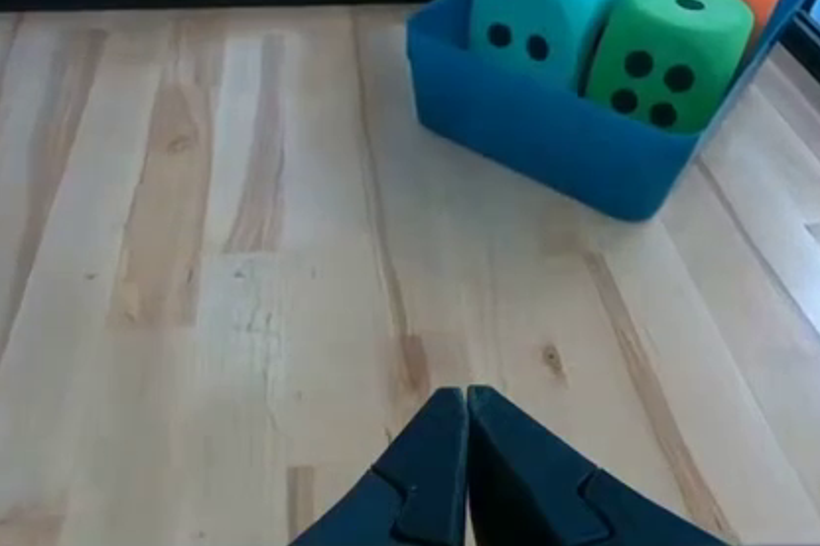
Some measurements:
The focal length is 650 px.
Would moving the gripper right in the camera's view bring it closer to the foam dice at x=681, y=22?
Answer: yes
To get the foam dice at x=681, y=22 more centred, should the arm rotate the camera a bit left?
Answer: no
